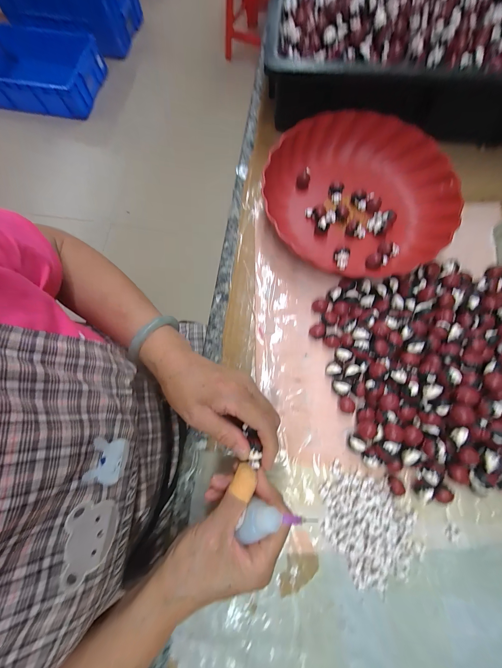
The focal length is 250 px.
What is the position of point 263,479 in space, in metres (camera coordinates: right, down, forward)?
(0.011, 0.127, 0.215)

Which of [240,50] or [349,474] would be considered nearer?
[349,474]

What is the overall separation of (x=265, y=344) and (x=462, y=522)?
0.286 m

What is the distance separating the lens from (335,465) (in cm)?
27.4

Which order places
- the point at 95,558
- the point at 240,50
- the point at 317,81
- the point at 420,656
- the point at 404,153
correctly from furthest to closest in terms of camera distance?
the point at 240,50 > the point at 404,153 > the point at 317,81 > the point at 420,656 > the point at 95,558

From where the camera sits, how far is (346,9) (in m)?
0.364

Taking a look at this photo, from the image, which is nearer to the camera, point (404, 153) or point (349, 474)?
point (349, 474)

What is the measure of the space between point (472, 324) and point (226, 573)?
0.351 m

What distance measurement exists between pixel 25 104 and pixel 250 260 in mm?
2158

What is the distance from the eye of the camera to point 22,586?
0.146 metres

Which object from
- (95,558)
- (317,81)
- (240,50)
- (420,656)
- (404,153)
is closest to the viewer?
(95,558)

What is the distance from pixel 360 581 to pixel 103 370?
1.049 feet

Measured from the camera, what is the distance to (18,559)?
5.78 inches

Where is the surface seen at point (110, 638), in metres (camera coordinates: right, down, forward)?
(-0.105, 0.230, 0.187)

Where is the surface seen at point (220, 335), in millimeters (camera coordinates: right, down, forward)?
(-39, 2, 325)

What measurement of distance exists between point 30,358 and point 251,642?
12.89 inches

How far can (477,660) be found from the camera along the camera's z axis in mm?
236

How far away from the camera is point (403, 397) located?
27.0 cm

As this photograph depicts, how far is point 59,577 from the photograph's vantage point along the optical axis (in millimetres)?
161

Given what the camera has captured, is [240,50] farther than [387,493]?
Yes

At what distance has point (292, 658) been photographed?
236mm

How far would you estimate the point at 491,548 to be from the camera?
26.1cm

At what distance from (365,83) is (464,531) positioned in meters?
0.542
